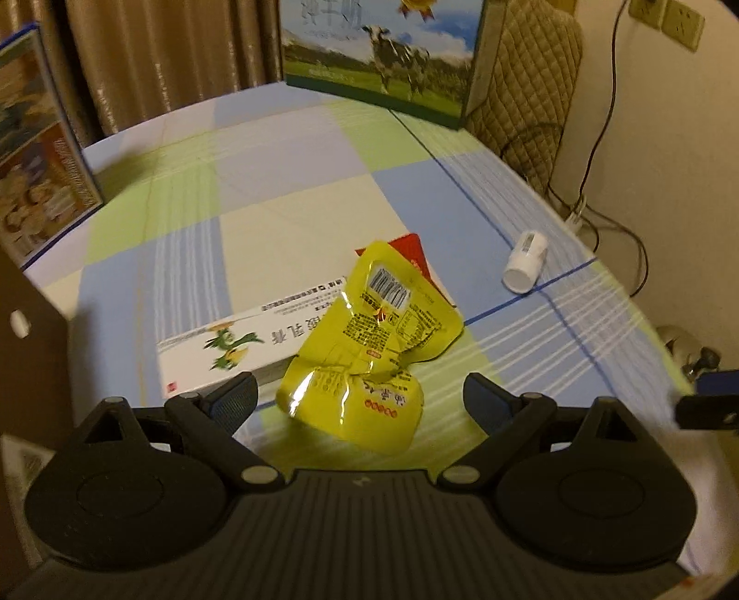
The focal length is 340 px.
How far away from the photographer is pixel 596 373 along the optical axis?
0.669 ft

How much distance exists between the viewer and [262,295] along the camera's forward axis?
23.6 cm

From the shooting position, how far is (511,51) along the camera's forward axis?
0.477m

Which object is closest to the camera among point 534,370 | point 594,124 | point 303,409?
point 303,409

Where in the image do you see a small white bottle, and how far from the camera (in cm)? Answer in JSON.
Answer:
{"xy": [527, 263], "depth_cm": 22.7}

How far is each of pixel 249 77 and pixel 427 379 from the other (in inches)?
51.81

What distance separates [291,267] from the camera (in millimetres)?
250

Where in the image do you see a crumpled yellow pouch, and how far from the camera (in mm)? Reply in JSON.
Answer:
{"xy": [370, 341], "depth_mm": 187}

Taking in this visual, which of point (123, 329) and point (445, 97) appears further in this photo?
point (445, 97)

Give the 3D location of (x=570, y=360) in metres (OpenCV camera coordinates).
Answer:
(0.150, 0.049, 0.211)

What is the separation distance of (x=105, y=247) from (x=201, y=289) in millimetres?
129

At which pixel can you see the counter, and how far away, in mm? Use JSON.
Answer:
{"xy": [295, 203], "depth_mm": 289}

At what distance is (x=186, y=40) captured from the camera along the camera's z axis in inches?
36.01

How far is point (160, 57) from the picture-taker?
2.890ft

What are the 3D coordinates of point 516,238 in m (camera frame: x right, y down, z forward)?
(0.135, -0.047, 0.276)

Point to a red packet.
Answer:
[418,253]

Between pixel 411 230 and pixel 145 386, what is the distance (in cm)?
23.2

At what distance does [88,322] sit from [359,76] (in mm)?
407

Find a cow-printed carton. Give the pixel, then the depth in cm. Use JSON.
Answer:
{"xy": [383, 60], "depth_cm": 34.7}

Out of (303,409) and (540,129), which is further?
(540,129)

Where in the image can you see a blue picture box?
(41,161)

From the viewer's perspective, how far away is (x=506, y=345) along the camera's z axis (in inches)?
8.62

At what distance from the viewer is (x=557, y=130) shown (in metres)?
0.647
